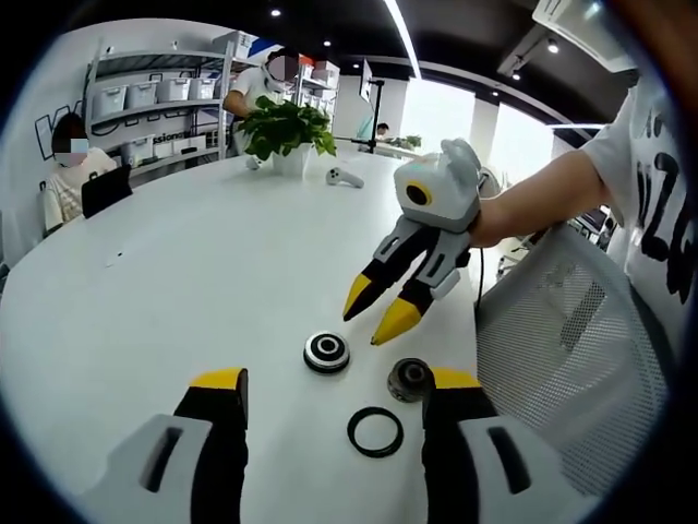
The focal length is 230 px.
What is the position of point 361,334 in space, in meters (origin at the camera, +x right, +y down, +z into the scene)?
(0.018, 0.074, 0.243)

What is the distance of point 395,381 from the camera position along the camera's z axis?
18.3 cm

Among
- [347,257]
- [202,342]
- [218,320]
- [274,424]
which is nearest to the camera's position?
[274,424]

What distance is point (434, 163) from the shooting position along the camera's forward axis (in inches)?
6.91

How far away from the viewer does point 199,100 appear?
4.617 ft

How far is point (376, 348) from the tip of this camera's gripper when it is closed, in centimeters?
12.1

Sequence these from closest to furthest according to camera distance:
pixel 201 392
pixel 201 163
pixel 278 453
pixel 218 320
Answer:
pixel 201 392 → pixel 278 453 → pixel 218 320 → pixel 201 163

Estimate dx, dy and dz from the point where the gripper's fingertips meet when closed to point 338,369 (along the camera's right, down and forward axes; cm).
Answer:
(-0.9, 3.6, 8.1)

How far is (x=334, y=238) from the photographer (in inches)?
16.32

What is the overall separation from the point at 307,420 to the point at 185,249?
0.33 meters

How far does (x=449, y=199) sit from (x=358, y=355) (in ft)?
0.56

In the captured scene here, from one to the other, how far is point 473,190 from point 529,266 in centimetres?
17.3

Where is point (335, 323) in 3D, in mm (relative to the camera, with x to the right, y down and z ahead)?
(-11, 64, 252)

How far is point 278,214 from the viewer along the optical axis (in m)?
0.48

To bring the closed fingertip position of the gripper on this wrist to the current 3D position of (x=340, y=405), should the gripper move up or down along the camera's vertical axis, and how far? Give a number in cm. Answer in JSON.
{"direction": "down", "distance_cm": 6.1}

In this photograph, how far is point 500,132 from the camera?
356.6cm

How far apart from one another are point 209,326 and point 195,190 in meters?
0.58

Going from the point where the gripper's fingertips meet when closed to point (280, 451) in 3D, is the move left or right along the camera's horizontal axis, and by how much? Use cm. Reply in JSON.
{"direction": "left", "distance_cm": 5.3}

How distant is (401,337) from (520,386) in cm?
15.5

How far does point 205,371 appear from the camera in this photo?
6.80 inches

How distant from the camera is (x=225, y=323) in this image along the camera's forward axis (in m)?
0.23

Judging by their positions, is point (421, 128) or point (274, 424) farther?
point (421, 128)

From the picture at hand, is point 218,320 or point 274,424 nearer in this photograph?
point 274,424

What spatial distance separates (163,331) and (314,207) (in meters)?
0.42

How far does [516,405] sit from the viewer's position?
0.16 metres

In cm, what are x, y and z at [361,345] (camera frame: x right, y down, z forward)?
(1.7, 8.3, 23.0)

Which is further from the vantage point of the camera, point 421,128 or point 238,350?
point 421,128
